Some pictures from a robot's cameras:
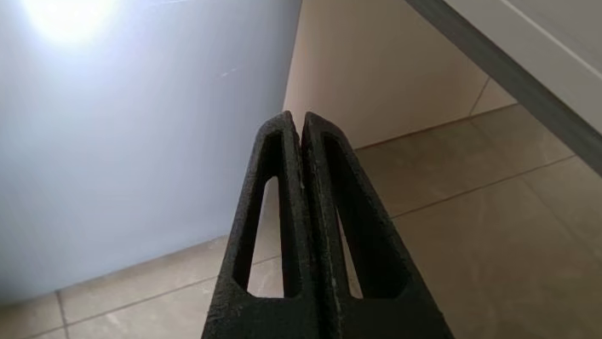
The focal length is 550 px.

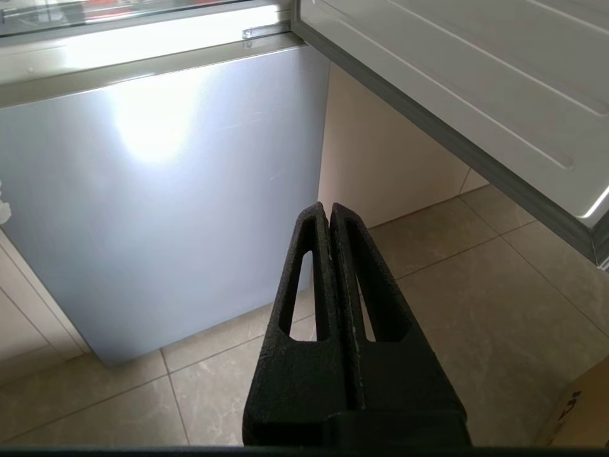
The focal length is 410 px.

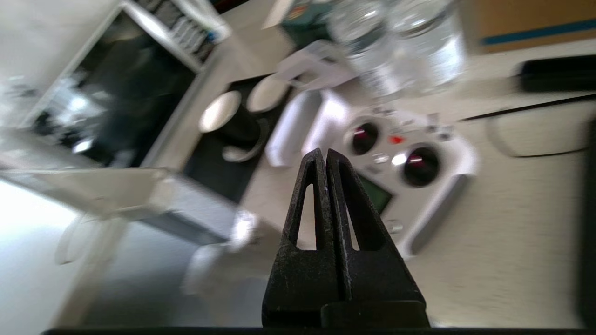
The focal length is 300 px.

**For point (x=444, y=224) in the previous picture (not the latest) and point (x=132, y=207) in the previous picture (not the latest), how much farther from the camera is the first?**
~2.4 ft.

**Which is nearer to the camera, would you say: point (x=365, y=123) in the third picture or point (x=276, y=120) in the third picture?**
Point (x=365, y=123) in the third picture.

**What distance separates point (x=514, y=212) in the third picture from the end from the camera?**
~4.7 ft.

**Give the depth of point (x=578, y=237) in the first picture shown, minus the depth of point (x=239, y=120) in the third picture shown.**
2.8 ft.

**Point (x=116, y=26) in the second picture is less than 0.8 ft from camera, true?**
Nope.

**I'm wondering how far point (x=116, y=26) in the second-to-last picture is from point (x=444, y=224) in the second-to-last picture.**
~4.0 ft.

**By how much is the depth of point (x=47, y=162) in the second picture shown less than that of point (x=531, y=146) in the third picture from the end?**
3.2 ft.

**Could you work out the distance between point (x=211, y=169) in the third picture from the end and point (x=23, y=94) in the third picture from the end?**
~1.3 ft.

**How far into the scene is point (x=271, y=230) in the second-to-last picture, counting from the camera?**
~3.2 ft.

